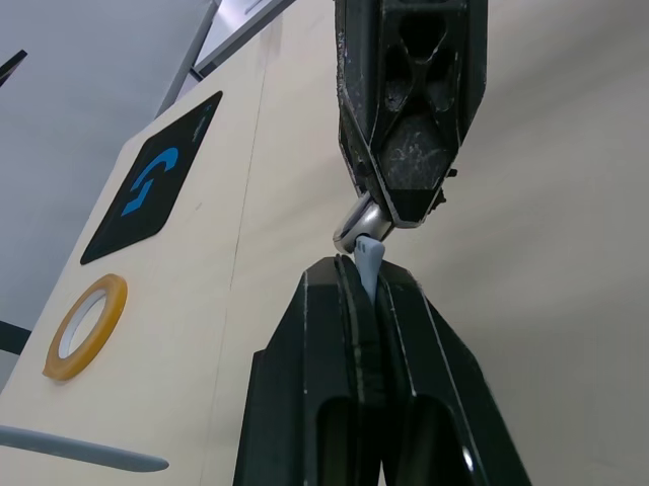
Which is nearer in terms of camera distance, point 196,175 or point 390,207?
point 390,207

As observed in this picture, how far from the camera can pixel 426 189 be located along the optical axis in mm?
81

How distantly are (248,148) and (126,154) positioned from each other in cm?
44.4

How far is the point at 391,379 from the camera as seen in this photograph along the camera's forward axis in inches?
2.42

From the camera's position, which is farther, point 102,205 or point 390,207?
point 102,205

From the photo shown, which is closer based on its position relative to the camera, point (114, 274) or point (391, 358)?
point (391, 358)

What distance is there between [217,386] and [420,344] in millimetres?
259

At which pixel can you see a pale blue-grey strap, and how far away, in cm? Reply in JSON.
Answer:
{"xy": [371, 266], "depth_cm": 7.8}

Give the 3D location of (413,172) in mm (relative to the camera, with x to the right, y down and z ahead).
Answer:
(19, -14, 80)

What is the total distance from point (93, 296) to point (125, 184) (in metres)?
0.25

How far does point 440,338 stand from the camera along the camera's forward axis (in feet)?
0.21

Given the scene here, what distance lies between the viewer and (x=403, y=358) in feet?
0.20

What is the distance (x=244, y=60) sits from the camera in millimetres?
633

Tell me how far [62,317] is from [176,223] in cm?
26.1

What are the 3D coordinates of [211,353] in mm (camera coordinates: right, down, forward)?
(-85, 86, 312)

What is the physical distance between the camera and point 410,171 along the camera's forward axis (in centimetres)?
8.0

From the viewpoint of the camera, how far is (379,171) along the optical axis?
0.08m

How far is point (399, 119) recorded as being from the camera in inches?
3.13
